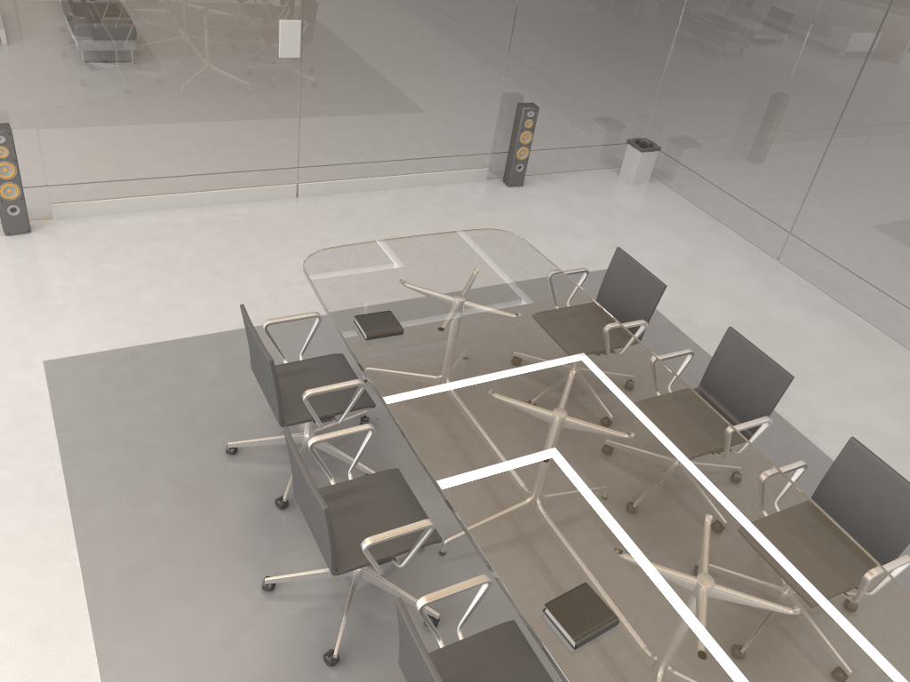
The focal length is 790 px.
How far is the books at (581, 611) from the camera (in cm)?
247.7
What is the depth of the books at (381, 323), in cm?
359.2
